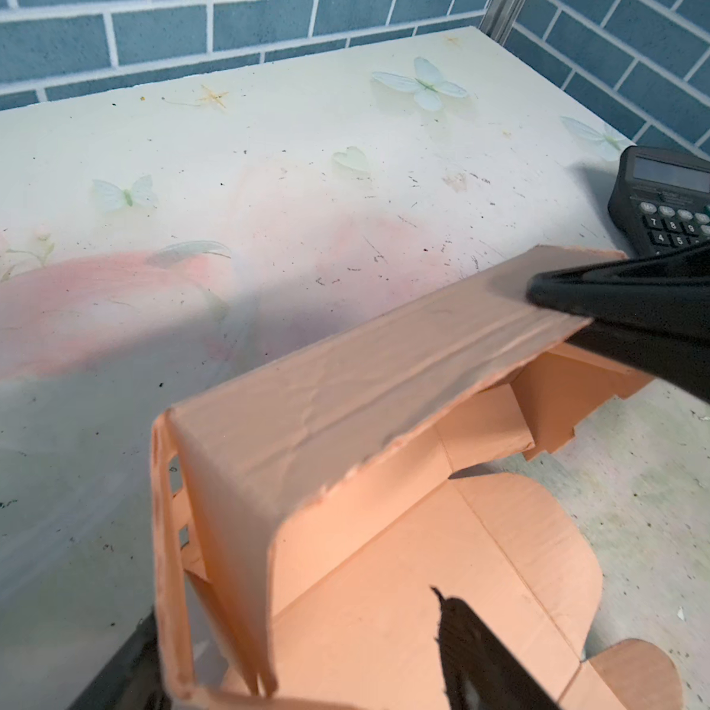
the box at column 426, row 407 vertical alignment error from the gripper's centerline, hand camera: up 5.2cm
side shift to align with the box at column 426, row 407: right 2.3cm
